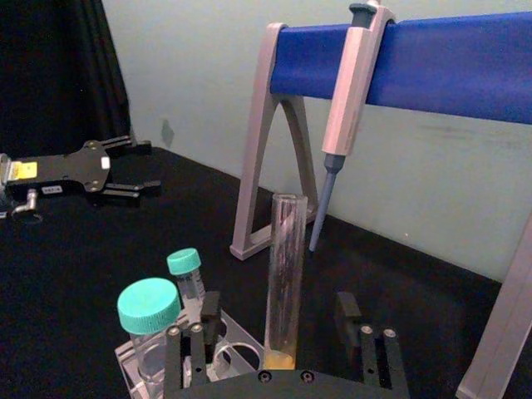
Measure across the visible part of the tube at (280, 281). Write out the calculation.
Physical size ≈ 1.7 cm
Edge pixels: (269, 281), (301, 283)
Size in the image = sqrt((301 - 269)^2 + (283 - 281)^2) = 32 px
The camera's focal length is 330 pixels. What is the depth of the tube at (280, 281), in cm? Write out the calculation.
Distance = focal length * physical size / size in the image = 330 * 1.7 / 32 = 17.5 cm
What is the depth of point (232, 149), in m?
0.663
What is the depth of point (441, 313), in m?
0.329
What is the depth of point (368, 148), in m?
0.439
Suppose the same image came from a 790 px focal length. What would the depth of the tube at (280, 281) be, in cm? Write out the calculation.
Distance = focal length * physical size / size in the image = 790 * 1.7 / 32 = 42.0 cm
